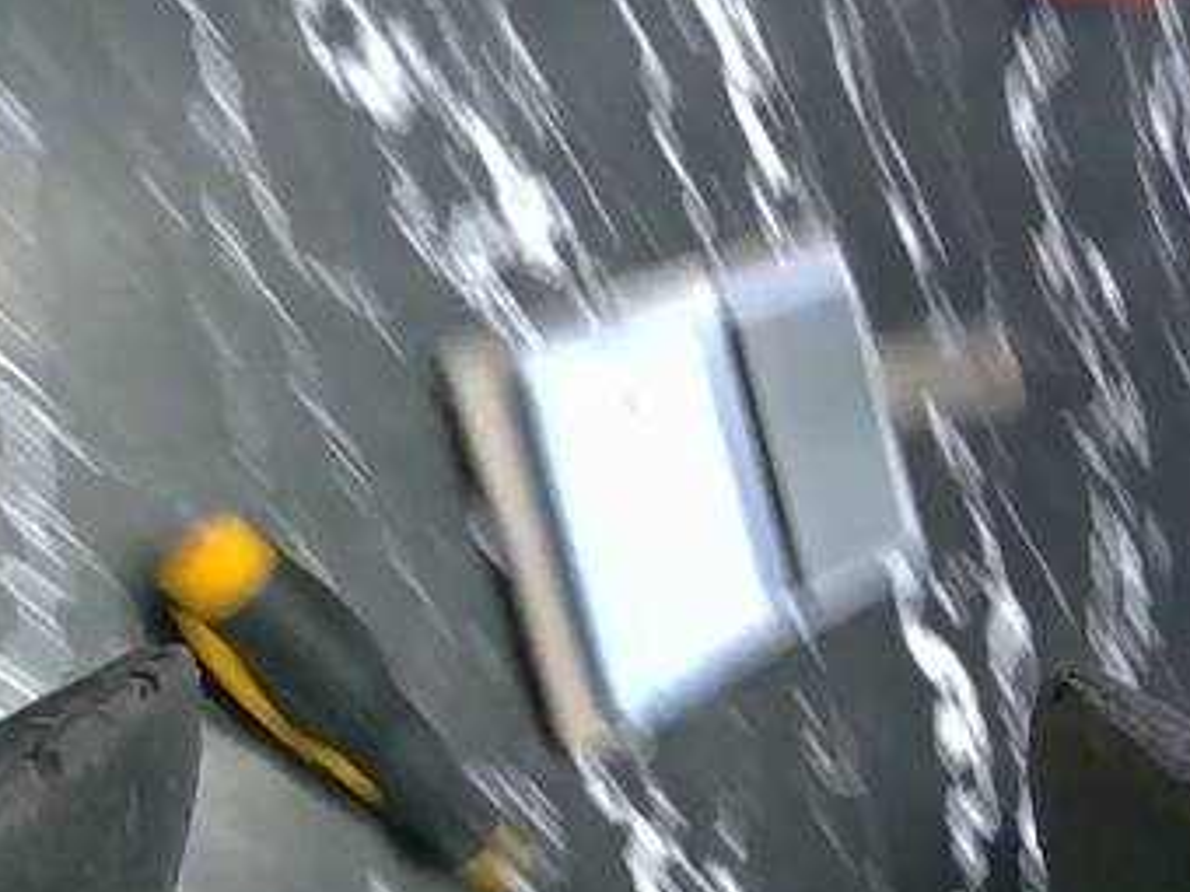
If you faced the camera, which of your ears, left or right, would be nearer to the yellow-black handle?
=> right
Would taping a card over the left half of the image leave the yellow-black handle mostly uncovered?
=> no
